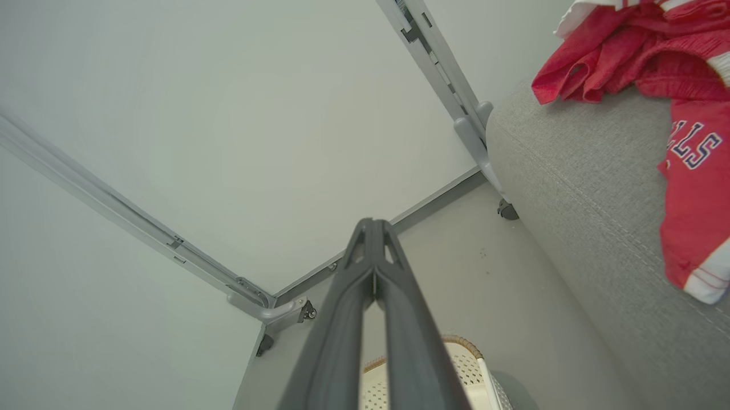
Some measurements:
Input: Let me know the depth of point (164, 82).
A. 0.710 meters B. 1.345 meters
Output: A
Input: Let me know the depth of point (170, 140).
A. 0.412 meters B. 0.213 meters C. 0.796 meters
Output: C
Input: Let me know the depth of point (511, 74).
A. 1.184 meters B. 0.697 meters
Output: B
